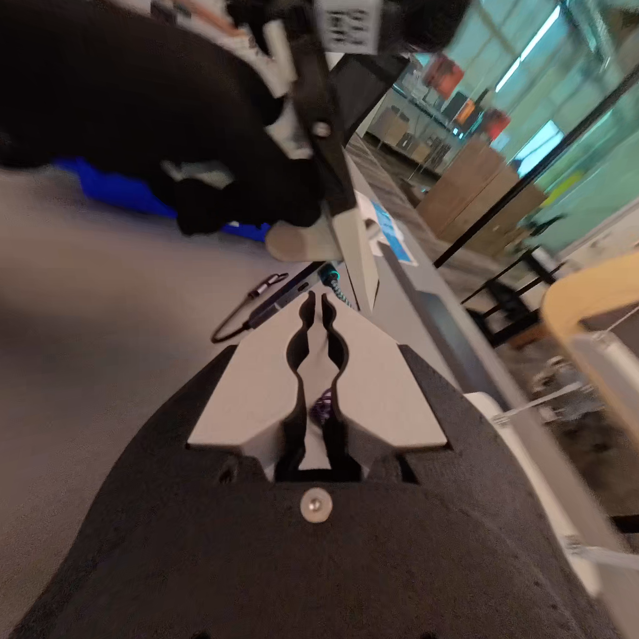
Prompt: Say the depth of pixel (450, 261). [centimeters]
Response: 302.4

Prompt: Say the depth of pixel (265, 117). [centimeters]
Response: 14.8

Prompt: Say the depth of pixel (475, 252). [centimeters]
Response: 377.1

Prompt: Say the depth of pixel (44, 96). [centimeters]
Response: 11.2

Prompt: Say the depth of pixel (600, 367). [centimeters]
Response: 23.3

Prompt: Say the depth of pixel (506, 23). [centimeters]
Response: 412.3

